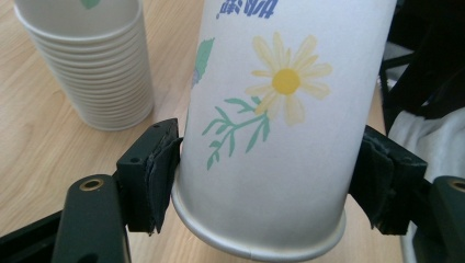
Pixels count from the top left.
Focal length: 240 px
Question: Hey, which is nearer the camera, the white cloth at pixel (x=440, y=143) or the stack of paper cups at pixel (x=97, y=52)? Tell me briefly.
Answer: The stack of paper cups.

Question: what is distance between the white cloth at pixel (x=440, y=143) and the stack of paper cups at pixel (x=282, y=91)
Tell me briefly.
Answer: Estimated: 11.0 in.

